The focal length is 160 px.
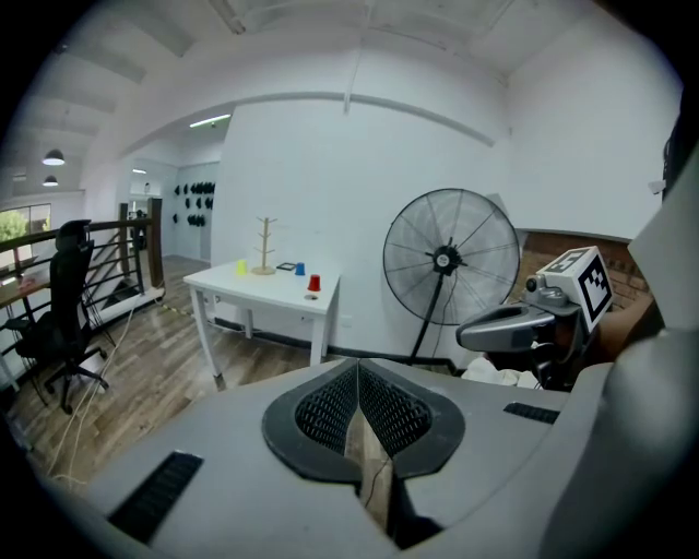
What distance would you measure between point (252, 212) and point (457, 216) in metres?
1.43

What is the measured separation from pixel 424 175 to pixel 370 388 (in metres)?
1.37

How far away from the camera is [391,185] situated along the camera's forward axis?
107.8 centimetres

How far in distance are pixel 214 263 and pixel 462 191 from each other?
6.489ft

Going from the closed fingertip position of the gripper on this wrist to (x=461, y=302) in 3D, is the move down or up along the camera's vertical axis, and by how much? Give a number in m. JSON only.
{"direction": "down", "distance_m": 0.099}

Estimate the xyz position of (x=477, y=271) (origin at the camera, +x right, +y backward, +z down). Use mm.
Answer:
(738, -839, -47)

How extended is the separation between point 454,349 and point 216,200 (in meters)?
2.63

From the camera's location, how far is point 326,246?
1208mm

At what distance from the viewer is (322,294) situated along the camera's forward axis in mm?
839

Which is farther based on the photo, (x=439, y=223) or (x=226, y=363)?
(x=226, y=363)

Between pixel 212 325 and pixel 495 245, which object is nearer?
pixel 495 245

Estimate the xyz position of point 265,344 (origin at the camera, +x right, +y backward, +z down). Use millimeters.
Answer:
(-811, -1378, 611)

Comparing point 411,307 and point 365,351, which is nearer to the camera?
point 411,307

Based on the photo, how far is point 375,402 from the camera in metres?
0.09

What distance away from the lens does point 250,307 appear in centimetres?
69.7

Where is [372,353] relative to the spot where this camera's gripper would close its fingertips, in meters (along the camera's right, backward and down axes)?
(0.180, -1.349, 0.640)

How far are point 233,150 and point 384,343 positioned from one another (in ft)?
7.09

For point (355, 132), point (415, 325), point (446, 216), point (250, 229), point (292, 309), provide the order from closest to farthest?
1. point (292, 309)
2. point (446, 216)
3. point (355, 132)
4. point (250, 229)
5. point (415, 325)

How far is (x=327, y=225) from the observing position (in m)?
1.17

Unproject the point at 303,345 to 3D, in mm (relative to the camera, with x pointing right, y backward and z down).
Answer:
(-468, -1453, 625)

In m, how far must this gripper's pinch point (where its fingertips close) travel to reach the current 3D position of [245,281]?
0.90

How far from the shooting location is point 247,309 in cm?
132.7

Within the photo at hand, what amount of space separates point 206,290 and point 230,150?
1228mm

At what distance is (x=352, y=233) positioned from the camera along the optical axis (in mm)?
1179

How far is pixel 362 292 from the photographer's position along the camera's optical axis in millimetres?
1300

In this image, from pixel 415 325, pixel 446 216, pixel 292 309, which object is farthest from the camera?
pixel 415 325

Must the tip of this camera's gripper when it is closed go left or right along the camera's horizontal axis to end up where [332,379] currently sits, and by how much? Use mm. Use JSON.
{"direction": "left", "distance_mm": 19}
